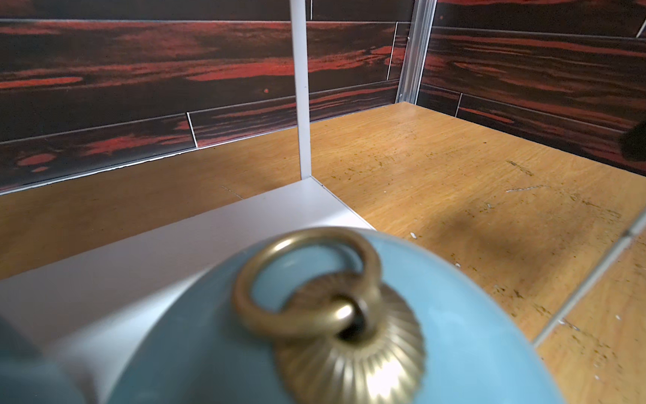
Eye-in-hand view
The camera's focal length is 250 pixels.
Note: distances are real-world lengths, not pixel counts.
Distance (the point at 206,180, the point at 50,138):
199 millimetres
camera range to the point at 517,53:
447 millimetres
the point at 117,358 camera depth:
116 millimetres
